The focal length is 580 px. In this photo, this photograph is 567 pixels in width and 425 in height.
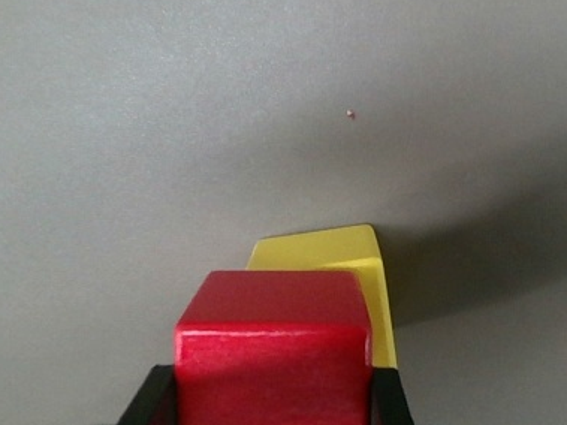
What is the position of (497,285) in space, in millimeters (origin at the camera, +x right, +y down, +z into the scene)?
(92, 31, 248)

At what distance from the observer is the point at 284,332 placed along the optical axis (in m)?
0.15

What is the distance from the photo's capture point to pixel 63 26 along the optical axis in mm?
234

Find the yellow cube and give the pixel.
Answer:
(337, 256)

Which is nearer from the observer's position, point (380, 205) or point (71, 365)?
point (380, 205)

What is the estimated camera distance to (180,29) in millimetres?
231

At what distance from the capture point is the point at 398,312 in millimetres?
254

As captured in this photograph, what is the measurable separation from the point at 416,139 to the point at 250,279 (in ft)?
0.32

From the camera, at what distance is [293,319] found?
0.15 m

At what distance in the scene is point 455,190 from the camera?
23.9 cm

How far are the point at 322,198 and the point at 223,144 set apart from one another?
0.154 feet

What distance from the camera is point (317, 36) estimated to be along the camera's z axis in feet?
0.75

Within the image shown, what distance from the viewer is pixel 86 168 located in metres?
0.25

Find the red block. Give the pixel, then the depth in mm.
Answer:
(273, 389), 152 mm

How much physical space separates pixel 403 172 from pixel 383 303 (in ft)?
0.21

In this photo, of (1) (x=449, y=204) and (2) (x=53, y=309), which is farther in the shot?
(2) (x=53, y=309)

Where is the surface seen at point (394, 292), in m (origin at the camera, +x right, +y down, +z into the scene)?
(0.048, 0.034, 0.252)

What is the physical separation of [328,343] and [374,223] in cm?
10.4
